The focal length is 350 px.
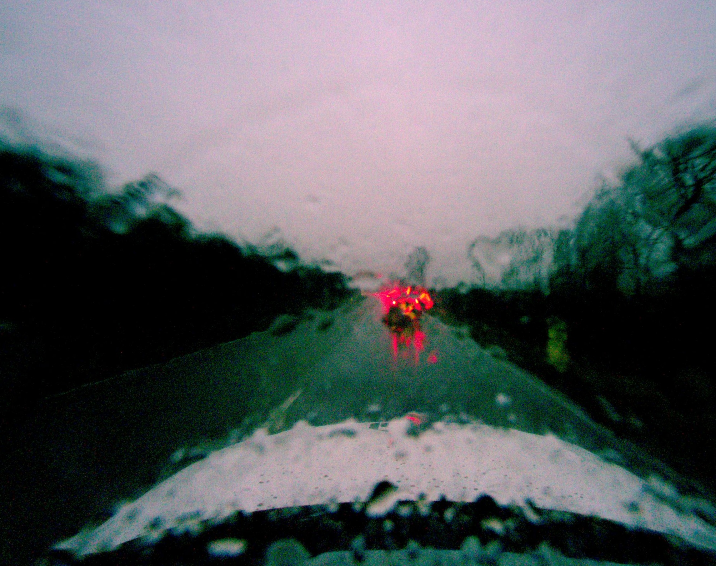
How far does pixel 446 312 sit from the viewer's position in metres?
22.4

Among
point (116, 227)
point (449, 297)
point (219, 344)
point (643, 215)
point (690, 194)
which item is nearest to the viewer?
point (219, 344)

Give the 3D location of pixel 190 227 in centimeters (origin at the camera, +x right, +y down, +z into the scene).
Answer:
(-832, -273, 1855)

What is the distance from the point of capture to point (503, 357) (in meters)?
7.71

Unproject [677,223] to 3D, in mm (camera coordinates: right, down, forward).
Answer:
(32063, -5874, 31775)

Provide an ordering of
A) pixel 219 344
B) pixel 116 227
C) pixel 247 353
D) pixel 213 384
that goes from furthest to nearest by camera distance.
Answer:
pixel 116 227, pixel 219 344, pixel 247 353, pixel 213 384

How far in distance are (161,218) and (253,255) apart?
12.3 metres

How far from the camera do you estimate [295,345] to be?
34.3ft

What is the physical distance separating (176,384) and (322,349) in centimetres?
413

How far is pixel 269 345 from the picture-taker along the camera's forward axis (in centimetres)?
1090

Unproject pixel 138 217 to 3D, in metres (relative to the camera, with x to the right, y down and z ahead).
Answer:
(-10.25, -3.01, 17.64)

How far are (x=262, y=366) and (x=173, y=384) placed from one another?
1708 millimetres

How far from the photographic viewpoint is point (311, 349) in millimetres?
9514

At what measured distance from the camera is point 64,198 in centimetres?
1283

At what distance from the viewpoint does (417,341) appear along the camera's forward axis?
650 inches

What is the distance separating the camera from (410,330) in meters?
16.6

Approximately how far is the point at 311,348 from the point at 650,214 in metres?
37.6

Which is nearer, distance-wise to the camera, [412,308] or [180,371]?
[180,371]

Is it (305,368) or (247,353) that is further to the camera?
(247,353)

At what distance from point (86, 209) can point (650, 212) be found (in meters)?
42.1

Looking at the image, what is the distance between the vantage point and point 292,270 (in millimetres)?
37209

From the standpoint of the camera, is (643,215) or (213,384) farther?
(643,215)

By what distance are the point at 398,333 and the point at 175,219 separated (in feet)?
41.1
